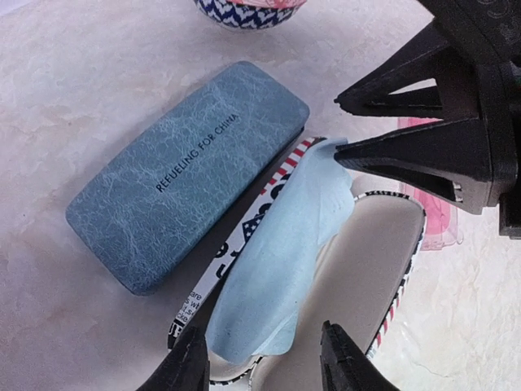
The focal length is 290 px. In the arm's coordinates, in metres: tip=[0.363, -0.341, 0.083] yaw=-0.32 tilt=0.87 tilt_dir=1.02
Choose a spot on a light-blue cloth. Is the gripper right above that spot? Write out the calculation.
Light-blue cloth: pixel (254, 319)
Going straight down, the gripper lands at: (248, 332)
Gap right in the image ≈ 0.003 m
Gap up in the image ≈ 0.005 m
Image right, in the arm's axes = (cos(yaw), sin(yaw)) = (cos(-0.32), sin(-0.32)) = (0.949, -0.315)
Image up, in the arm's axes = (-sin(yaw), cos(yaw)) = (0.315, 0.949)
Move = gap right × image right + gap up × image up = 0.003 × (0.949, -0.315) + 0.005 × (0.315, 0.949) = (0.004, 0.004) m
New position = tip + move = (0.363, -0.341) + (0.004, 0.004) = (0.367, -0.337) m
Length of the move = √(0.004² + 0.004²) = 0.006 m
Lined up (within 0.02 m)? 0.006 < 0.02, so yes
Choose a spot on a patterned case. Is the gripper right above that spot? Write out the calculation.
Patterned case: pixel (158, 197)
Going straight down, the gripper lands at: (248, 332)
Gap right in the image ≈ -0.046 m
Gap up in the image ≈ 0.066 m
Image right, in the arm's axes = (cos(yaw), sin(yaw)) = (cos(-0.32), sin(-0.32)) = (0.949, -0.315)
Image up, in the arm's axes = (-sin(yaw), cos(yaw)) = (0.315, 0.949)
Move = gap right × image right + gap up × image up = -0.046 × (0.949, -0.315) + 0.066 × (0.315, 0.949) = (-0.023, 0.077) m
New position = tip + move = (0.363, -0.341) + (-0.023, 0.077) = (0.340, -0.264) m
Length of the move = √((-0.023)² + 0.077²) = 0.080 m
Lined up (within 0.02 m)? 0.080 ≥ 0.02, so no
